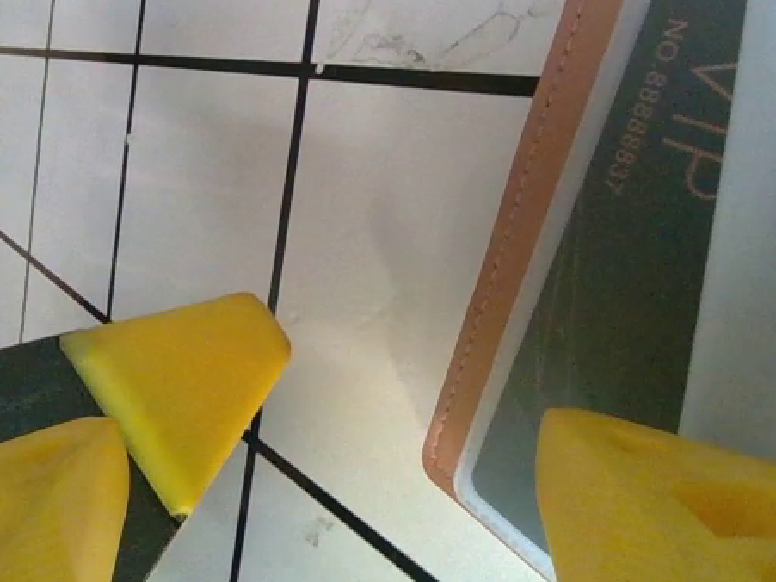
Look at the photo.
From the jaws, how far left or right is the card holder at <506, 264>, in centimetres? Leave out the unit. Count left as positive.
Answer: -3.2
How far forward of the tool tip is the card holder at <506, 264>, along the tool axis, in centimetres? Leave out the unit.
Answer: 3.5
